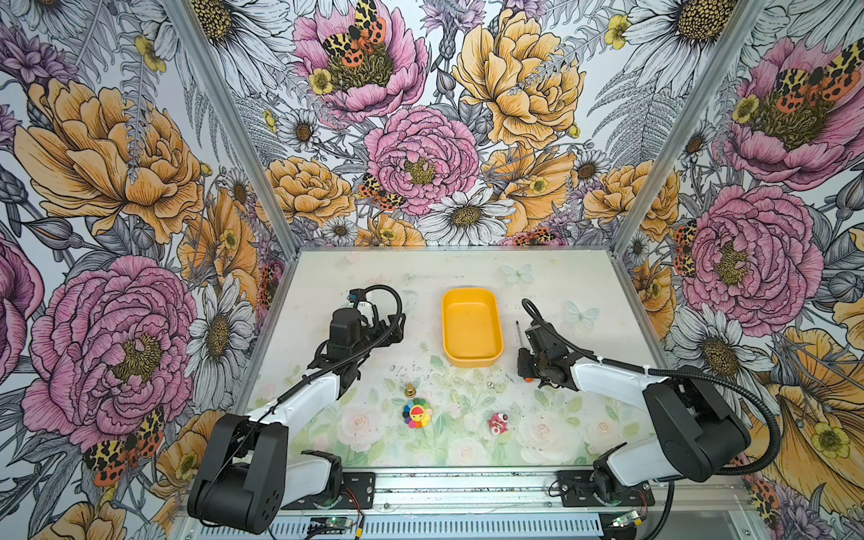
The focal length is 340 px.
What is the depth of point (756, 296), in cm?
73.5
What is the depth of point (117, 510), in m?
0.60
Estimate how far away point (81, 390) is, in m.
0.54
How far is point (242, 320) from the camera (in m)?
0.97
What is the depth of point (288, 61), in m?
0.82
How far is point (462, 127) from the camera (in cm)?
94.1
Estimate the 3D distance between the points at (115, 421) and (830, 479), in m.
1.25
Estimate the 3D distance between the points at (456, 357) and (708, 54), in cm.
95.1
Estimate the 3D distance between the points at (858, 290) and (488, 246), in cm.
89.9
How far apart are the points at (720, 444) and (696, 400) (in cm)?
6.7
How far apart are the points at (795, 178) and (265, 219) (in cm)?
133.0
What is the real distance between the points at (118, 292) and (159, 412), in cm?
25.9
